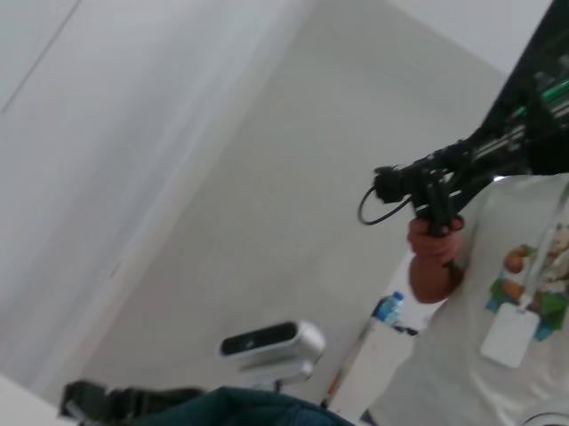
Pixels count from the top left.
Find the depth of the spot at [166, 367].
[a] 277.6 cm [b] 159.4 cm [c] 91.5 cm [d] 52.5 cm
[b] 159.4 cm
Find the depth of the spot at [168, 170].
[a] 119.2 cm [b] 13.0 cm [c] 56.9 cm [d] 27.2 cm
[a] 119.2 cm
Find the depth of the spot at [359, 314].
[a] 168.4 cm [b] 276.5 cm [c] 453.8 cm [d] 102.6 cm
[a] 168.4 cm
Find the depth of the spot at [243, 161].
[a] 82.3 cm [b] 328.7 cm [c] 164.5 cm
[c] 164.5 cm
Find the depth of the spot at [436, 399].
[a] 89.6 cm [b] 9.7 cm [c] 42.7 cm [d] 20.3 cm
[a] 89.6 cm
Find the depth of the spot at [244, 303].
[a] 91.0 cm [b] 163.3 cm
[b] 163.3 cm
